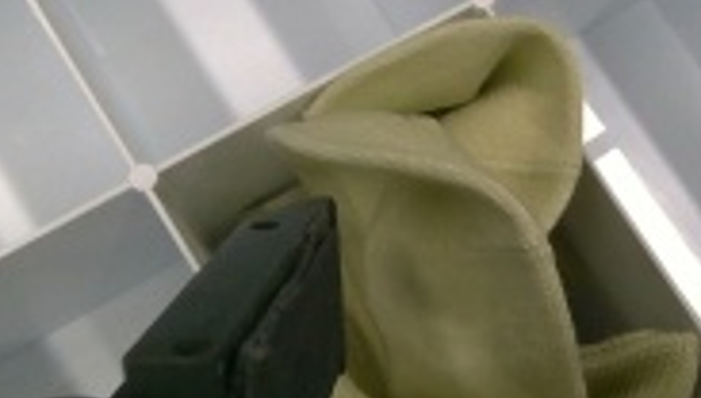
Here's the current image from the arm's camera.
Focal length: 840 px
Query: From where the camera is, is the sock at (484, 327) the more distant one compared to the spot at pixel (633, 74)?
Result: no
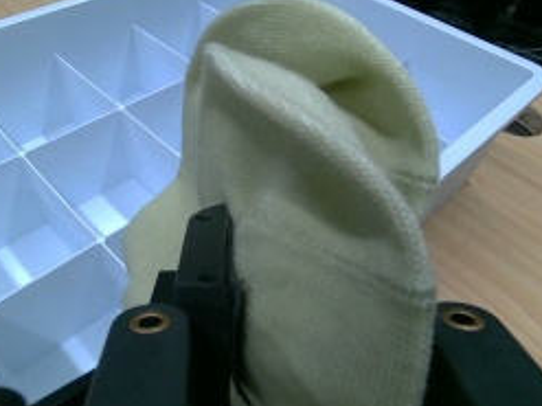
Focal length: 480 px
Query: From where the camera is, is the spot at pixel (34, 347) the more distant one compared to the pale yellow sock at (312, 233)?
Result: yes
